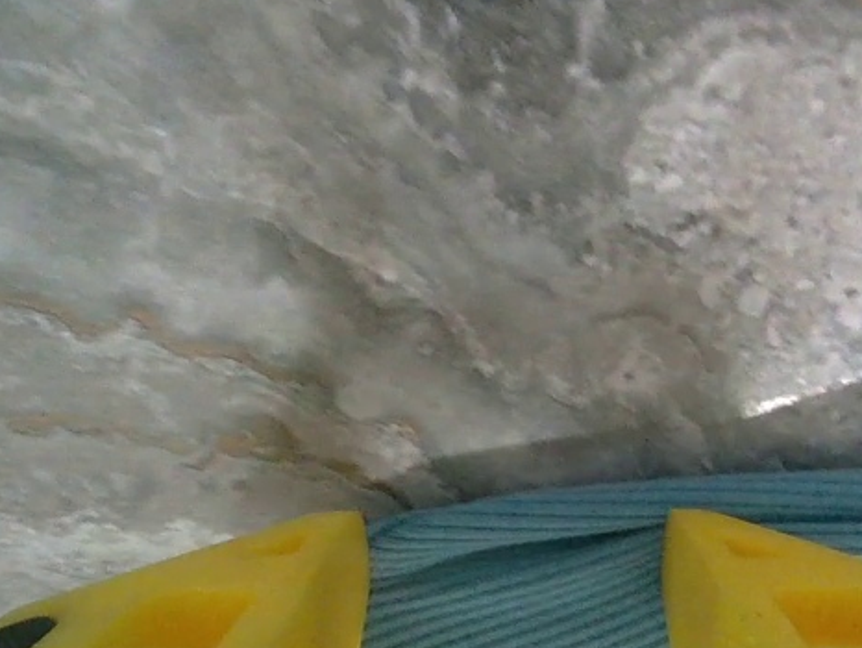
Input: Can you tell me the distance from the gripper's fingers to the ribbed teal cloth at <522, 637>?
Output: The gap between the jaw tips and the ribbed teal cloth at <522, 637> is about 1.5 cm.
